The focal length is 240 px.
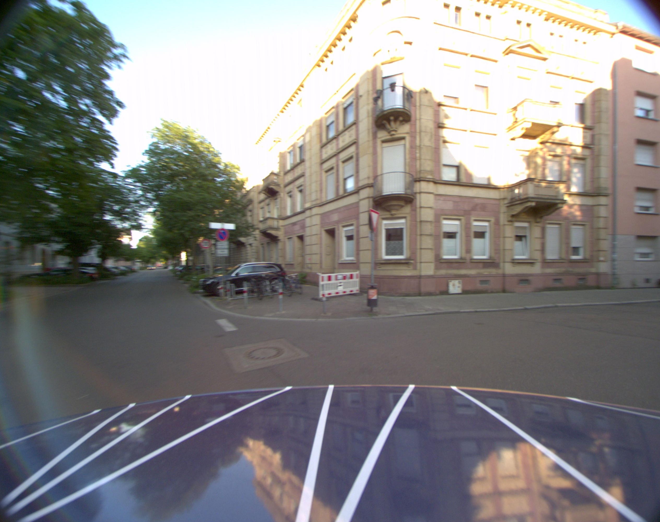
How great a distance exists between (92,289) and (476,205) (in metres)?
26.3

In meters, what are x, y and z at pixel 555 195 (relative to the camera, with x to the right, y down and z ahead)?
(10.24, -2.95, 10.80)

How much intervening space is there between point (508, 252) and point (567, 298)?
3.07 m

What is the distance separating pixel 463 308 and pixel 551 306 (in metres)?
3.59

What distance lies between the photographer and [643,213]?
1386cm

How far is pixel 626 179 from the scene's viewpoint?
43.3ft

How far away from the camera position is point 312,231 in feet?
50.1

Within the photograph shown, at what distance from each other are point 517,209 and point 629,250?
867 cm

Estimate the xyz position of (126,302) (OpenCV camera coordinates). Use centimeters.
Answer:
(-973, 197, 1143)

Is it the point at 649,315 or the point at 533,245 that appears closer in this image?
the point at 649,315

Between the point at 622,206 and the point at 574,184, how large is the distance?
10.9ft

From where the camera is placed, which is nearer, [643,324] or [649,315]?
[643,324]

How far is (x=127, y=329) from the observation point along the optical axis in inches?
256

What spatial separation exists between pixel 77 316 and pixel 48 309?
3.12 metres

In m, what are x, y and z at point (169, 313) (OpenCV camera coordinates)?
(-5.78, 1.90, 8.61)

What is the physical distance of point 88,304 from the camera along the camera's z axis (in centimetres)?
1082

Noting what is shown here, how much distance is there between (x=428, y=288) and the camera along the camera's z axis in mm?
10386

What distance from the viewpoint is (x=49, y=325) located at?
6.96 m

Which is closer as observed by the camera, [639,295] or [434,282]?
[434,282]

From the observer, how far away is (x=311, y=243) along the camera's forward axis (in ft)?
51.0

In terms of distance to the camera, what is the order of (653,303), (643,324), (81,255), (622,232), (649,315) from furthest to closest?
(81,255) > (622,232) > (653,303) > (649,315) > (643,324)

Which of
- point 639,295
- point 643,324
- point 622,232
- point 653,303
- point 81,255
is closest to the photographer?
point 643,324

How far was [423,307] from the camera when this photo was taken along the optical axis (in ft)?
28.9
